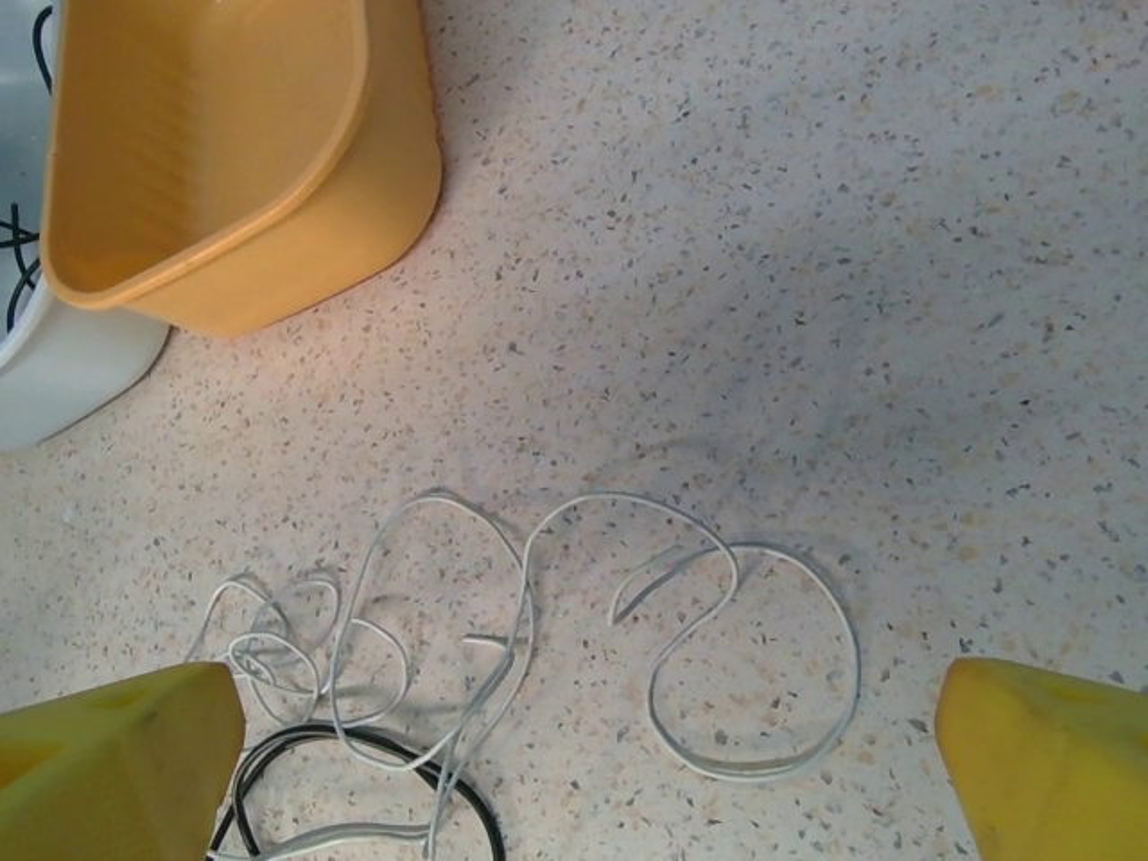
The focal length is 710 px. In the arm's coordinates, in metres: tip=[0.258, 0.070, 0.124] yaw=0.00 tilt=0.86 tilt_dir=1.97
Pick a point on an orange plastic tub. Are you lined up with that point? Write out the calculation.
Orange plastic tub: pixel (244, 160)
Going straight down, the gripper lands at: (758, 679)
Gap right in the picture ≈ -0.226 m
Gap up in the picture ≈ 0.239 m
Picture right, in the arm's axes = (cos(yaw), sin(yaw)) = (cos(0.00), sin(0.00)) = (1.000, 0.000)
Picture up, in the arm's axes = (-sin(yaw), cos(yaw)) = (0.000, 1.000)
Move = gap right × picture right + gap up × picture up = -0.226 × (1.000, 0.000) + 0.239 × (0.000, 1.000) = (-0.226, 0.239) m
Target = tip + move = (0.258, 0.070) + (-0.226, 0.239) = (0.032, 0.309) m
Distance to move = √((-0.226)² + 0.239²) = 0.329 m
Lined up (within 0.02 m)? 0.329 ≥ 0.02, so no
